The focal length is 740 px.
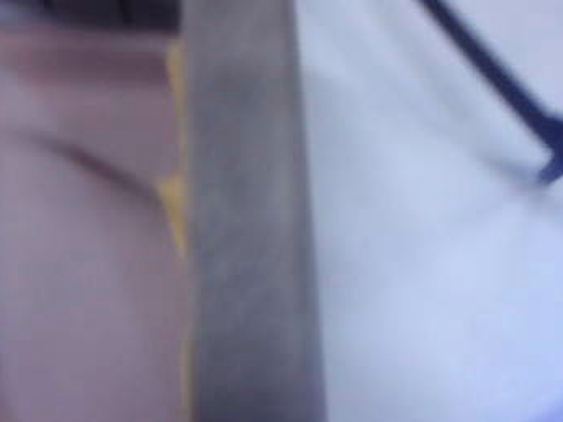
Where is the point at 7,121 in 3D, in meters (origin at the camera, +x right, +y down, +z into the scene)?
(-0.066, -0.022, 0.192)

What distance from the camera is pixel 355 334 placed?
19.2 cm

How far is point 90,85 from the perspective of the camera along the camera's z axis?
7.72 inches

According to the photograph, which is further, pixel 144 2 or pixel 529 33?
pixel 529 33

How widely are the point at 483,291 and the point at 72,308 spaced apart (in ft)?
0.344

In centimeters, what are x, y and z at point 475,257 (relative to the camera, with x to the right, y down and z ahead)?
(5.3, 1.3, 19.9)

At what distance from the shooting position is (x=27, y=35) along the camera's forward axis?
197 millimetres

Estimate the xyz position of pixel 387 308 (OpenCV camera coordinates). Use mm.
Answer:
(28, 26, 194)

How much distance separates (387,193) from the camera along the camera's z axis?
20.0 centimetres

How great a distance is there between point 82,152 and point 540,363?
131 mm

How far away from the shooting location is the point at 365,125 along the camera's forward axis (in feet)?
0.666

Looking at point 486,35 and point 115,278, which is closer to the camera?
point 115,278

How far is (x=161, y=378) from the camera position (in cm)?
18.5

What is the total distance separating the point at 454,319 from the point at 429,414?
26 mm

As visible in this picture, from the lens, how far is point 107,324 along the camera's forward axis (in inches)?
7.34

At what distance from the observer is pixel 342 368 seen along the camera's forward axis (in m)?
0.190

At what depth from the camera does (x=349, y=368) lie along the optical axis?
190mm

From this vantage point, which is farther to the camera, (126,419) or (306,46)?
(306,46)

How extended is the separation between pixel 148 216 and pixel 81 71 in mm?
40

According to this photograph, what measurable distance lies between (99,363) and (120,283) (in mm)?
20

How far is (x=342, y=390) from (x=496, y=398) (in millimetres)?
42
